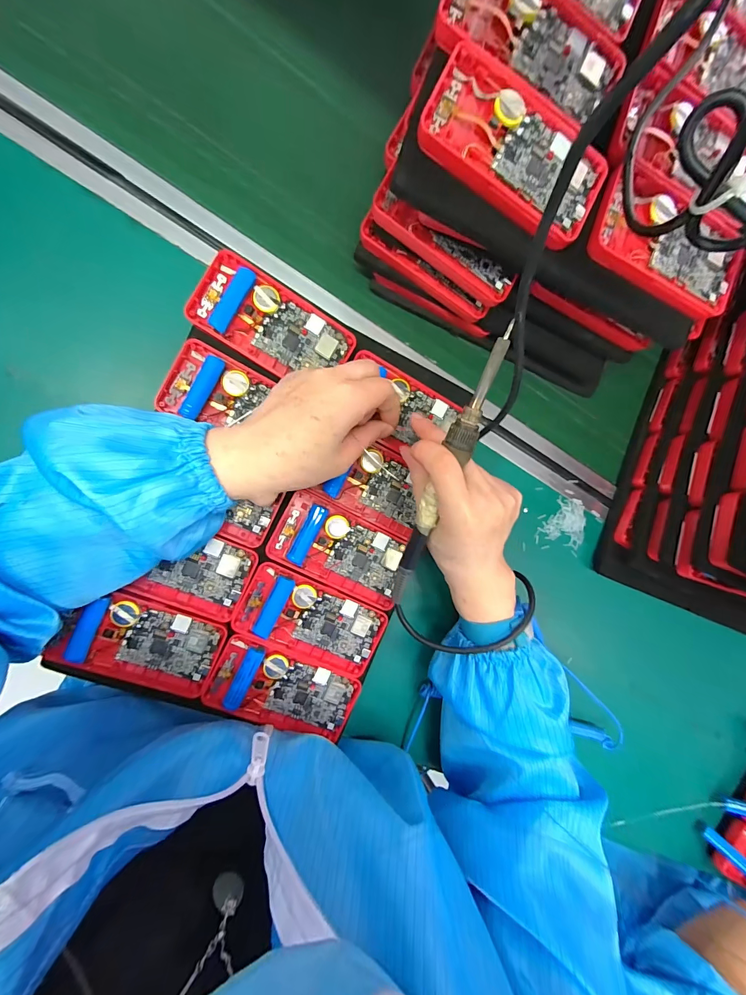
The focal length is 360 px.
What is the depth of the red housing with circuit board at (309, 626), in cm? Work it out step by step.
Endpoints: (243, 591), (375, 650)
Physical size ~ 12.3 cm
Apparent size = sqrt((375 - 243)**2 + (650 - 591)**2) = 145 px
Depth = focal length * physical size / apparent size = 360 * 12.3 / 145 = 30.5 cm
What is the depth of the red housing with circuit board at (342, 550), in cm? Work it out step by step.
Endpoints: (279, 518), (396, 571)
Physical size ~ 10.9 cm
Apparent size = sqrt((396 - 279)**2 + (571 - 518)**2) = 128 px
Depth = focal length * physical size / apparent size = 360 * 10.9 / 128 = 30.7 cm
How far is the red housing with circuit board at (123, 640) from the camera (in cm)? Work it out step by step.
Endpoints: (62, 624), (216, 660)
Physical size ~ 12.2 cm
Apparent size = sqrt((216 - 62)**2 + (660 - 624)**2) = 158 px
Depth = focal length * physical size / apparent size = 360 * 12.2 / 158 = 27.8 cm
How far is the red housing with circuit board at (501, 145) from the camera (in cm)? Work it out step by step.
Endpoints: (434, 86), (591, 207)
Physical size ~ 12.4 cm
Apparent size = sqrt((591 - 434)**2 + (207 - 86)**2) = 198 px
Depth = focal length * physical size / apparent size = 360 * 12.4 / 198 = 22.5 cm
